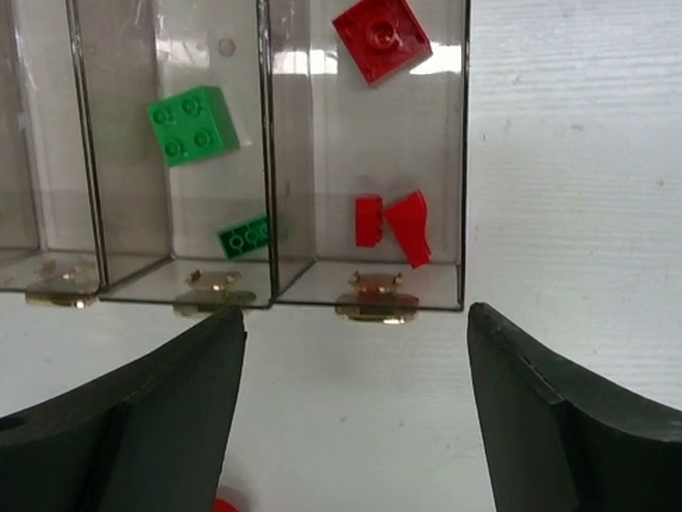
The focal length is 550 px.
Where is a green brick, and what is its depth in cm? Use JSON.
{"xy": [193, 122], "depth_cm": 26.2}
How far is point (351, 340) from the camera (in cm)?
29.8
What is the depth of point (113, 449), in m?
0.076
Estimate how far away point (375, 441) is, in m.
0.310
